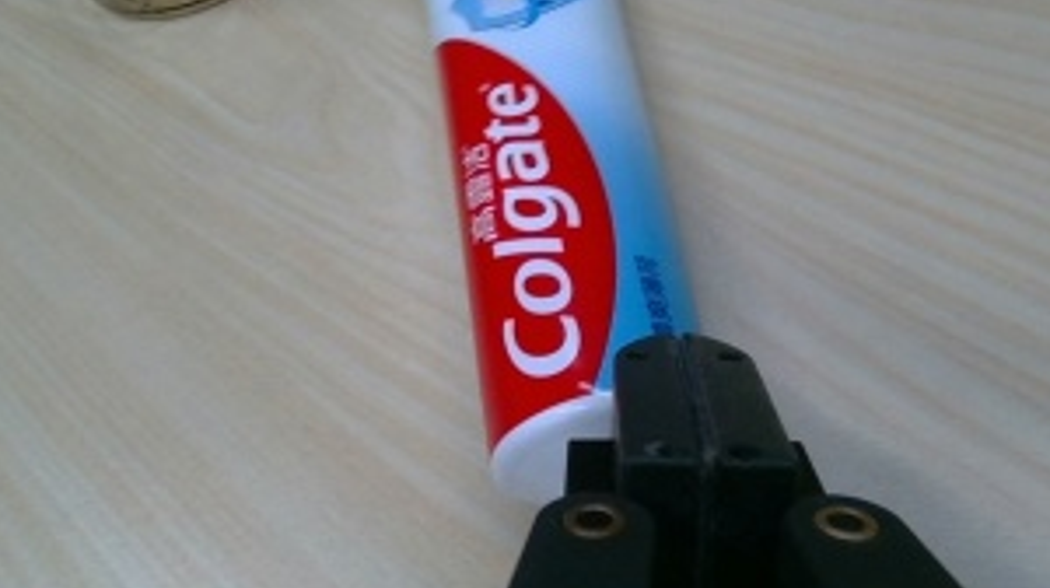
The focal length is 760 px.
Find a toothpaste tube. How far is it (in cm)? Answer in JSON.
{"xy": [579, 288], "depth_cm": 12.2}
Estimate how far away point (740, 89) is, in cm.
18.2
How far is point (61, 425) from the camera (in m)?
0.164
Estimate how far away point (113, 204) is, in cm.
19.5
